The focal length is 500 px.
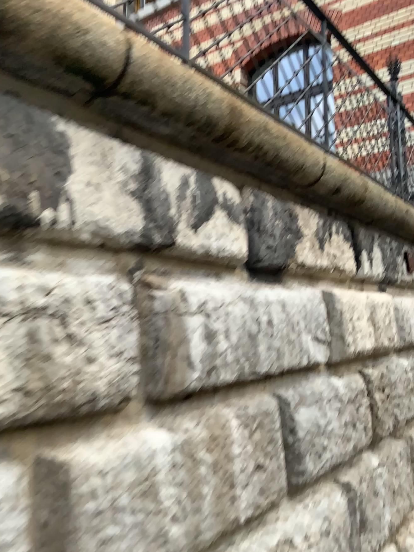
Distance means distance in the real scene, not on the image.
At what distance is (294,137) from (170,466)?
1397 mm

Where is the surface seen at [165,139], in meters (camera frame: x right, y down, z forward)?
(-0.14, -0.47, 1.69)

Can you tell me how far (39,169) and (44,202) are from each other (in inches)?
3.1

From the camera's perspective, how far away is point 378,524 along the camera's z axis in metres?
2.57

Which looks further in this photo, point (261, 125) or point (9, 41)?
point (261, 125)

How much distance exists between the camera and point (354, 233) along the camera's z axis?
3038 mm

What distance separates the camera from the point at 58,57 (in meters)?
1.19

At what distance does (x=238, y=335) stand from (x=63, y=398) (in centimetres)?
74

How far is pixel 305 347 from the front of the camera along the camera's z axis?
2218 mm

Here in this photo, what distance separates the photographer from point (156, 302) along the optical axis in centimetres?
142

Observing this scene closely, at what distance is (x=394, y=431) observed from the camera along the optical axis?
2903 mm

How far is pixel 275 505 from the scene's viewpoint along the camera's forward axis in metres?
1.83

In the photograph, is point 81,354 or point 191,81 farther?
point 191,81

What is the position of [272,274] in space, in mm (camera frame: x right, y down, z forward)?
(281, -5, 2114)

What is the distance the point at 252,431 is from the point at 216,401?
0.58ft

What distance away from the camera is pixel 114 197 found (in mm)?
1374

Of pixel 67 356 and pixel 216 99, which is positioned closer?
pixel 67 356

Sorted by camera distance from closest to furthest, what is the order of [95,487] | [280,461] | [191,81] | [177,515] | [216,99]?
[95,487] → [177,515] → [191,81] → [216,99] → [280,461]

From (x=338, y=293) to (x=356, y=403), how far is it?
0.55 meters

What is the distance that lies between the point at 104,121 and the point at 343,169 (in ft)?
5.09

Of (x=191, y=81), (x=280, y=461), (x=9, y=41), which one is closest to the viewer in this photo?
(x=9, y=41)

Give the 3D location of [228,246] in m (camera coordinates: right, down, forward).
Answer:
(0.08, -0.11, 1.80)

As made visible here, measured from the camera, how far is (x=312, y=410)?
212cm
